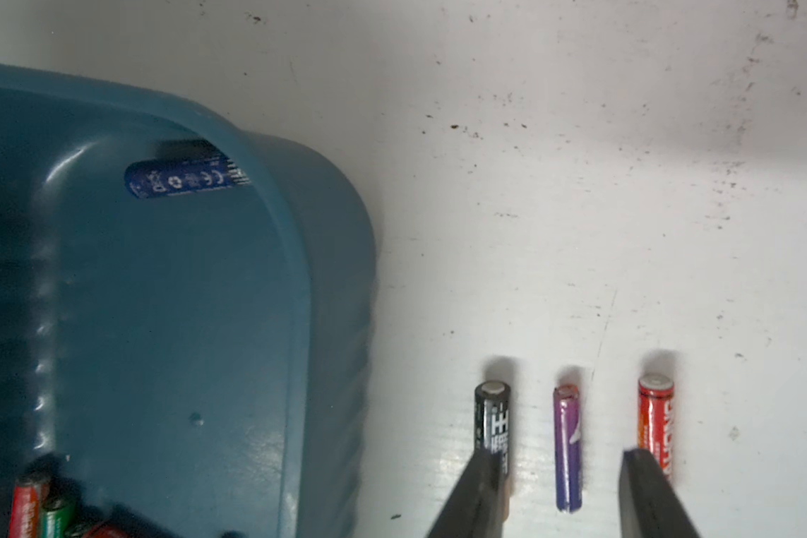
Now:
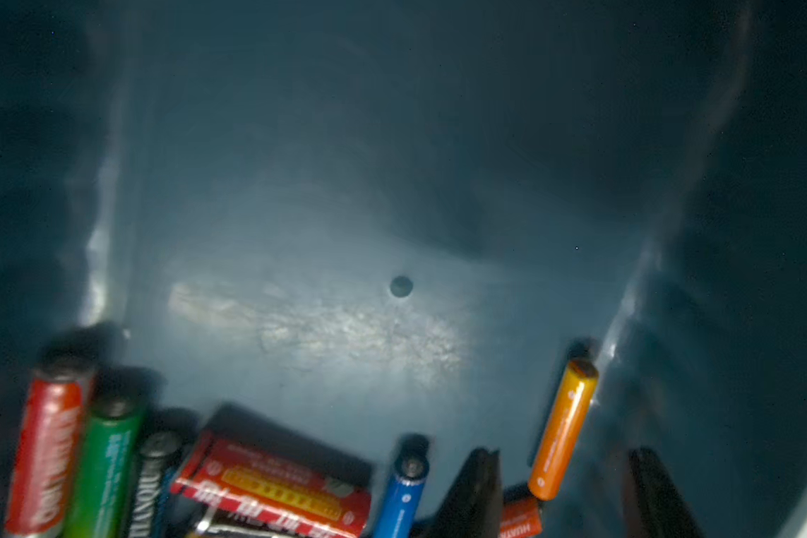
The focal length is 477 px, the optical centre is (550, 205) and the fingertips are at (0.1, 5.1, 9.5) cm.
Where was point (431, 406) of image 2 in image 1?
[230, 508]
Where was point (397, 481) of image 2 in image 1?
out of view
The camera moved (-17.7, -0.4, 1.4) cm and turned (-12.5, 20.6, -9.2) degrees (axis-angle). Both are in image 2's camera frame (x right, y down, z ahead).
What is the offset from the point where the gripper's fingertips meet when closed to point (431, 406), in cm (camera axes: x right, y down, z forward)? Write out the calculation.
In image 1: (230, 508)
Lens distortion: small
With the camera's turn undone = (230, 508) rotated by (12.5, -20.6, 9.2) degrees = (-103, 384)
Parallax in x = -103 - 431 = -534 px
Pixels from centre = -103 - 550 = -653 px
Depth = (focal length · move right - pixels from centre · move ahead) / parallax = (477 · (-17.7) - (-653) · 1.4) / (-534) = (-8442.9 - (-914.2)) / (-534) = -7528.7 / (-534) = 14.1 cm
Right of the camera ≈ -3.5 cm
Down from the camera ≈ 5.6 cm
Offset = (right, down, depth) - fingertips = (-3.5, 5.6, 14.1) - (0.1, 5.1, 9.5) = (-3.6, 0.5, 4.6) cm
Between the fingers? no
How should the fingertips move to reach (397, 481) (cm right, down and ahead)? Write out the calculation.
In image 1: out of view, so can't triangulate
Depth by eye ≈ 13.6 cm
Right of the camera ≈ -4.4 cm
Down from the camera ≈ 7.4 cm
Offset = (right, down, depth) - fingertips = (-4.4, 7.4, 13.6) - (0.1, 5.1, 9.5) = (-4.5, 2.3, 4.1) cm
Between the fingers? no
